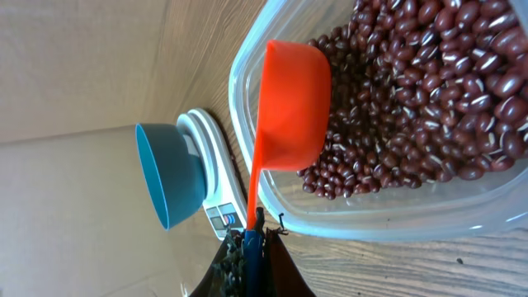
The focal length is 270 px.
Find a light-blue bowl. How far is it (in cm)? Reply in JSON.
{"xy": [171, 165], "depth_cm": 34.6}
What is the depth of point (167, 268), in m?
1.091
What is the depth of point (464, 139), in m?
0.097
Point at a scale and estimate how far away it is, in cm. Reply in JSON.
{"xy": [224, 205], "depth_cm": 39.8}
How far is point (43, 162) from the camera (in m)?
0.943
